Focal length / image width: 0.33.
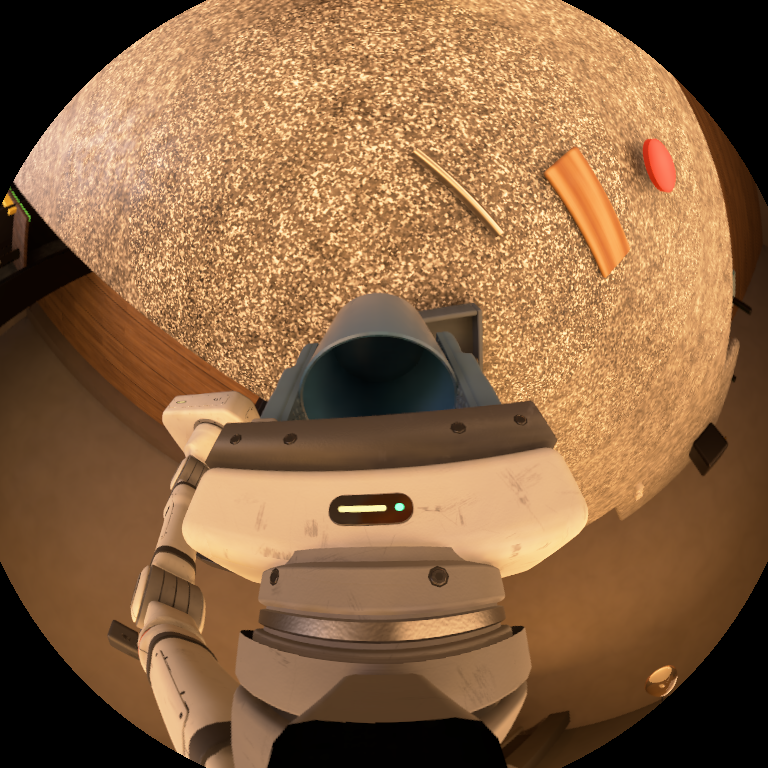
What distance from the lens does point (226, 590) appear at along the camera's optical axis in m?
1.556

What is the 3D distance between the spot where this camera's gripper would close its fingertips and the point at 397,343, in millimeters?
17

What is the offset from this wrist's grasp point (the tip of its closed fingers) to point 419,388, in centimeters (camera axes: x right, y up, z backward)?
(2.7, -2.5, -0.3)

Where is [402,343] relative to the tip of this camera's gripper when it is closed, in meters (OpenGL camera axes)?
(0.016, 0.006, -0.010)

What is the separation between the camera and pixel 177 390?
67.99 inches

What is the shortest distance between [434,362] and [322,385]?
0.068 m

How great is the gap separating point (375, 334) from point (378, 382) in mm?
96

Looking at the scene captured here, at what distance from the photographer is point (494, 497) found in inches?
2.01

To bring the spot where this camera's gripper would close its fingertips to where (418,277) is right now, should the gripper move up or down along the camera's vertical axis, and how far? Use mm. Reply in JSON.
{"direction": "up", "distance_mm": 129}

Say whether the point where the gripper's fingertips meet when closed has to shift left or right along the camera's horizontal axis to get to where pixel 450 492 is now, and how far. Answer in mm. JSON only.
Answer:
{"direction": "right", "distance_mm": 19}

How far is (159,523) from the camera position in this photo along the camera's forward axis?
152.3cm

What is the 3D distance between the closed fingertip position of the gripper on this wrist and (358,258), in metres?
0.221

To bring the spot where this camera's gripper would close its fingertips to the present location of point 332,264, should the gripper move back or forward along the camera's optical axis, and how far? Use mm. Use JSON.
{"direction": "forward", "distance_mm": 161}

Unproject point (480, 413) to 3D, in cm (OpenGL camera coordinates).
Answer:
(3.0, -0.9, -7.5)

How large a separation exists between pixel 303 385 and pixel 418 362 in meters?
0.094

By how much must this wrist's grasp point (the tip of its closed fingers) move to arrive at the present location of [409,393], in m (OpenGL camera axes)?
(0.021, -0.028, -0.008)

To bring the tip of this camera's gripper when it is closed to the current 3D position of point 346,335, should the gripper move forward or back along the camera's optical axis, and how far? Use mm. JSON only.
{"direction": "back", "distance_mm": 63}

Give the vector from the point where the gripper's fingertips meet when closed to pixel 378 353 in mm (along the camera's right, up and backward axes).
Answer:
(0, 0, -14)

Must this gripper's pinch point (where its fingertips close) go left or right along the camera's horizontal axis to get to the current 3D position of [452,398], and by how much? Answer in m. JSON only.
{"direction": "right", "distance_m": 0.037}

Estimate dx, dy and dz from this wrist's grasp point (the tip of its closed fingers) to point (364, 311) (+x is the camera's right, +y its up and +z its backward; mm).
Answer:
(-6, 14, 40)
